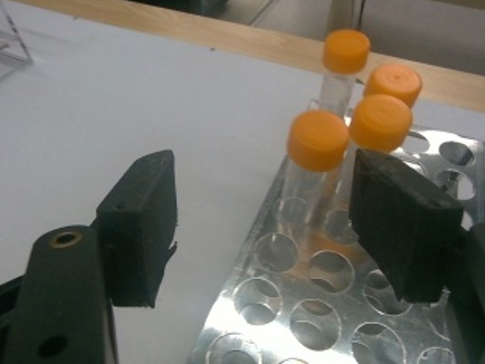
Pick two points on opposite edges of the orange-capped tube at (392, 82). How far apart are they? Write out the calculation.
Physical span: about 2.1 cm
Opposite edges: (370, 76), (420, 90)
Span in the image = sqrt((420 - 370)^2 + (90 - 76)^2) = 52 px
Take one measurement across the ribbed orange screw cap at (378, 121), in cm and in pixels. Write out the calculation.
Physical span: about 1.9 cm
Opposite edges: (354, 116), (408, 129)
Span in the image = sqrt((408 - 354)^2 + (129 - 116)^2) = 56 px
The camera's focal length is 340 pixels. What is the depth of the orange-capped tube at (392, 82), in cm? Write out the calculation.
Distance = focal length * physical span / span in the image = 340 * 2.1 / 52 = 13.7 cm
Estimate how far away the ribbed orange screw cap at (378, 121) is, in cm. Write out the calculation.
Distance = focal length * physical span / span in the image = 340 * 1.9 / 56 = 11.5 cm
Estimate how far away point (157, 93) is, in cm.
33.4
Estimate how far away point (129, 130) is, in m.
0.301
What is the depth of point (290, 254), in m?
0.147
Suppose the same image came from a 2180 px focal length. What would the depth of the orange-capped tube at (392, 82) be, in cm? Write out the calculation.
Distance = focal length * physical span / span in the image = 2180 * 2.1 / 52 = 88.0 cm
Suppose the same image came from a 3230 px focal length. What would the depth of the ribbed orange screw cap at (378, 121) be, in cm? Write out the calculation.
Distance = focal length * physical span / span in the image = 3230 * 1.9 / 56 = 109.6 cm
